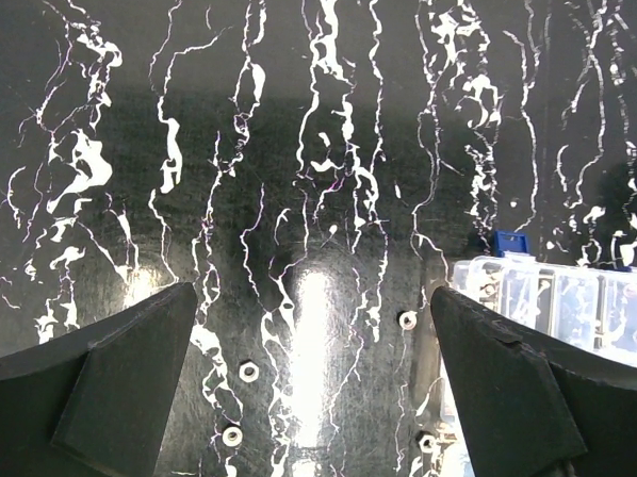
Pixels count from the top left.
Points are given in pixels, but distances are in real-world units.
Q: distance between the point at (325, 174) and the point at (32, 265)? Around 20.8 cm.
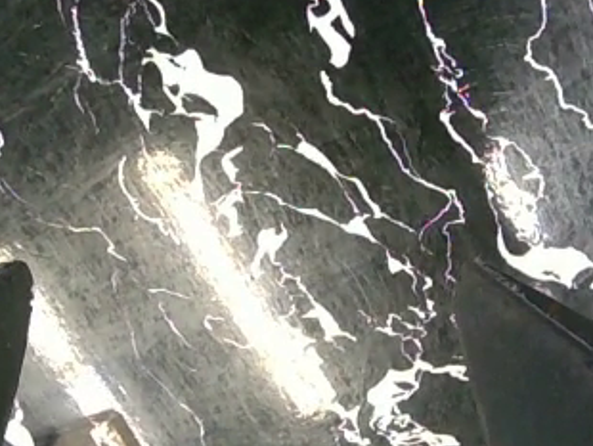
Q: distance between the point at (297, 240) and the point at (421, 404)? Around 8.5 cm.
